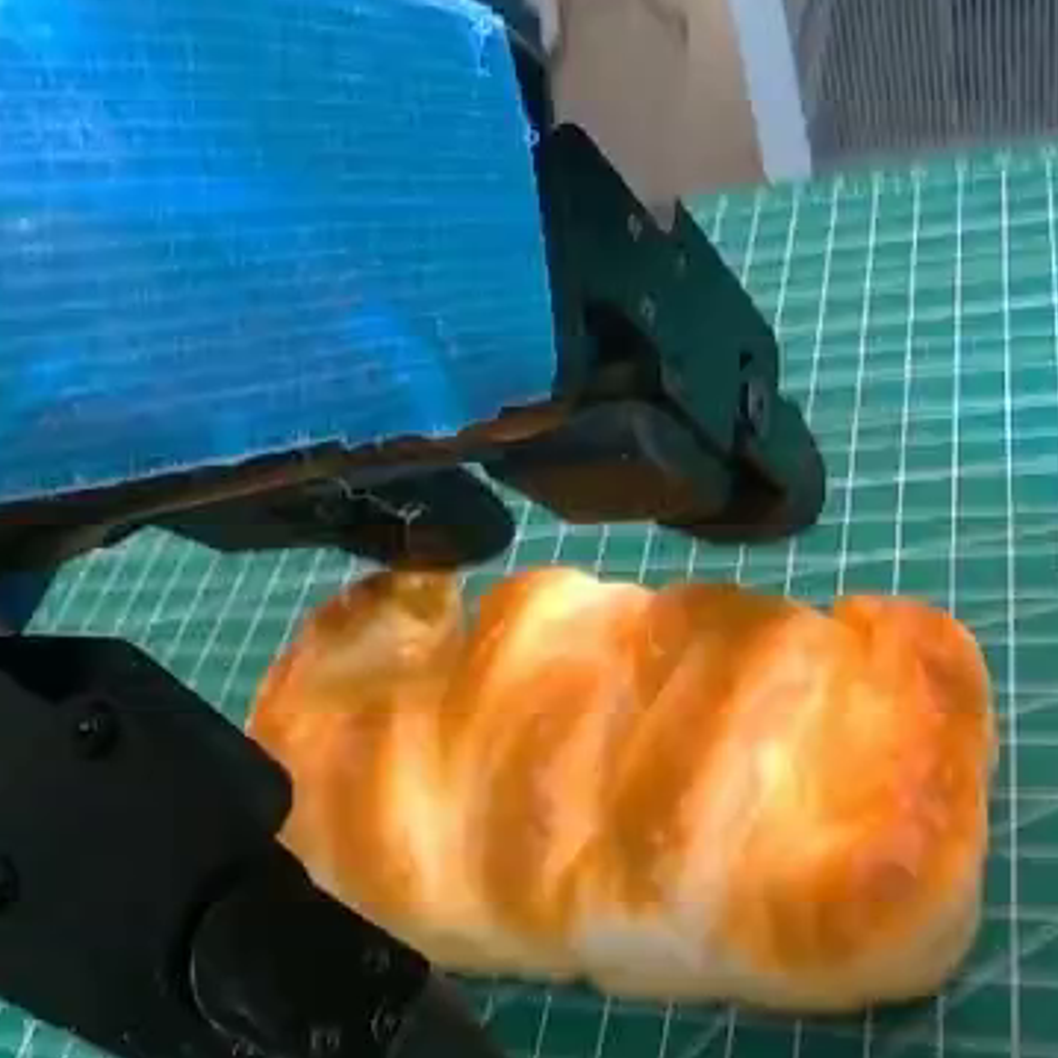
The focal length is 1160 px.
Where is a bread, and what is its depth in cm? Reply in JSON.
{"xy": [685, 788], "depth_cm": 14.5}
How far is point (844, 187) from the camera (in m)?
0.290
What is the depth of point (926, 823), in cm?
13.9
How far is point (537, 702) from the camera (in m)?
0.160
